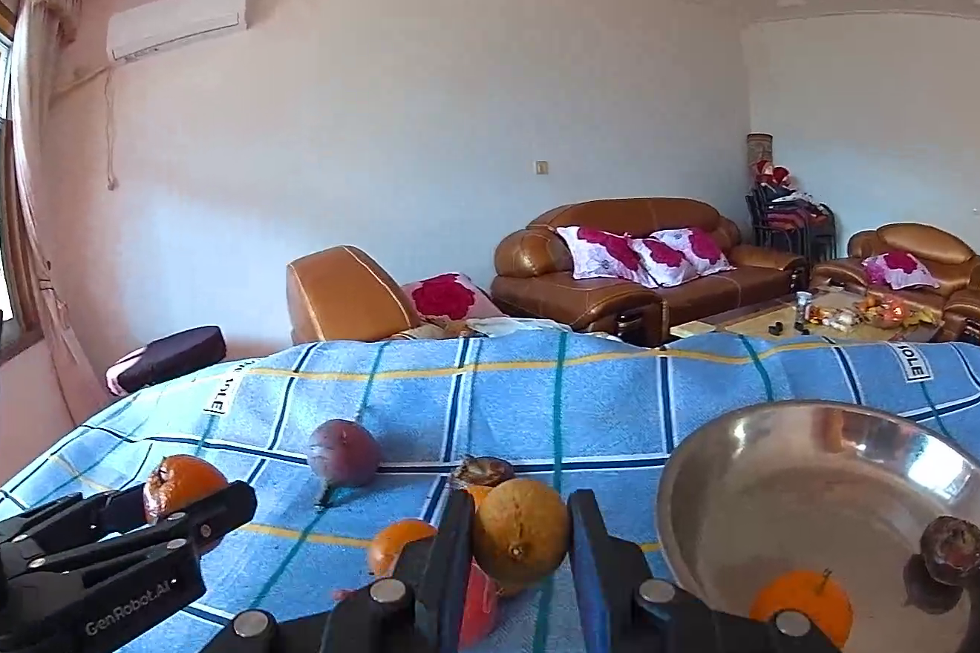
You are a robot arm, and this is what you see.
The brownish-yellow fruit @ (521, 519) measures 2.7 centimetres across.
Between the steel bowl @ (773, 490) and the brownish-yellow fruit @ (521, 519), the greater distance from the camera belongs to the steel bowl.
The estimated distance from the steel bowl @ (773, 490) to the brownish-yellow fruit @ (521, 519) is 22.0 centimetres.
